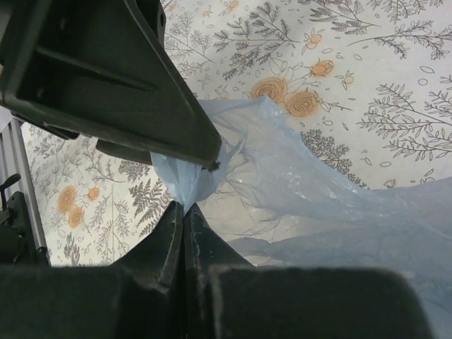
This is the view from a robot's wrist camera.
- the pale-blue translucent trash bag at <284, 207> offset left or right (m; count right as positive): 0.083
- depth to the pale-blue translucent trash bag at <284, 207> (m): 0.279
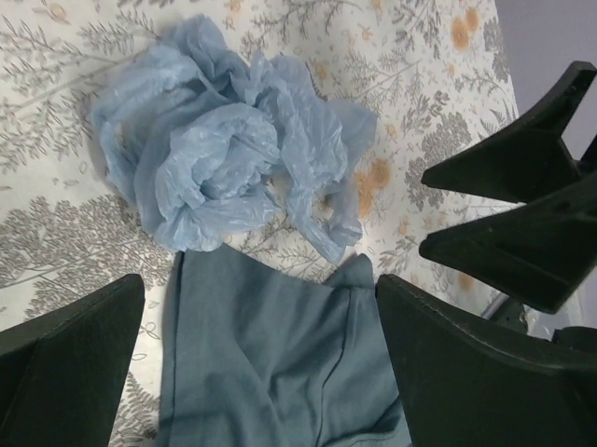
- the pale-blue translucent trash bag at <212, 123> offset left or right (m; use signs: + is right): -0.030
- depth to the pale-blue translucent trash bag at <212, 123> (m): 0.231
